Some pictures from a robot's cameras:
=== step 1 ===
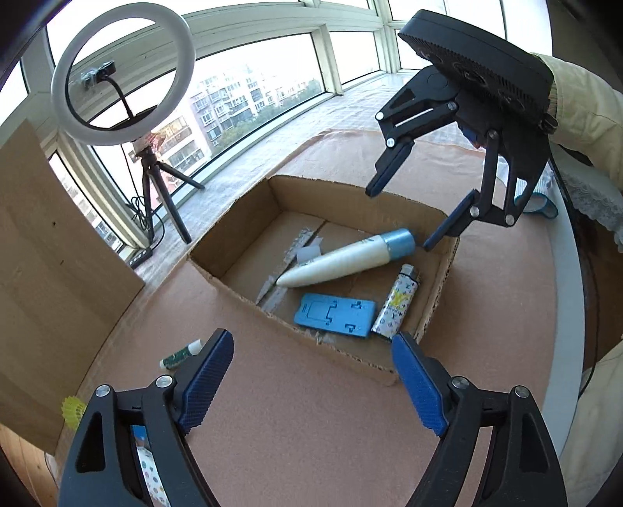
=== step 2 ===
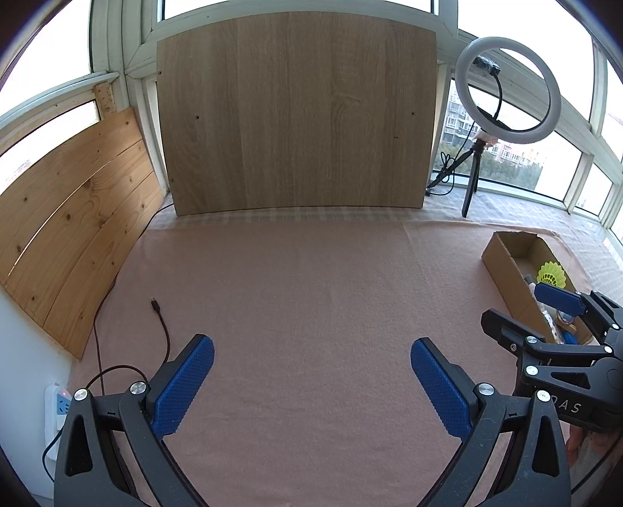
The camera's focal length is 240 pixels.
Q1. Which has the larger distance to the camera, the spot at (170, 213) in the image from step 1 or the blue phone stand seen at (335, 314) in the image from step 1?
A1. spot at (170, 213) in the image from step 1

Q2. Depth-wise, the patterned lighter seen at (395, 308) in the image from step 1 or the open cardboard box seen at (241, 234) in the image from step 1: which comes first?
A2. patterned lighter

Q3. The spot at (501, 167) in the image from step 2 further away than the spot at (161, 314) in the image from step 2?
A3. yes

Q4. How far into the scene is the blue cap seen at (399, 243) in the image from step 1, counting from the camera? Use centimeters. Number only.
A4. 23.4

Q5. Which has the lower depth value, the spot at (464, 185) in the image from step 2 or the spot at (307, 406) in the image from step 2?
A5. spot at (307, 406) in the image from step 2

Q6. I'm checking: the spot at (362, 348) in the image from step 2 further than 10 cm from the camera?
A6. yes

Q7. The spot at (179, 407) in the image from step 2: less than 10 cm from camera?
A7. yes

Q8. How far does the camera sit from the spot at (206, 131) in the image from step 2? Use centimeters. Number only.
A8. 37.5

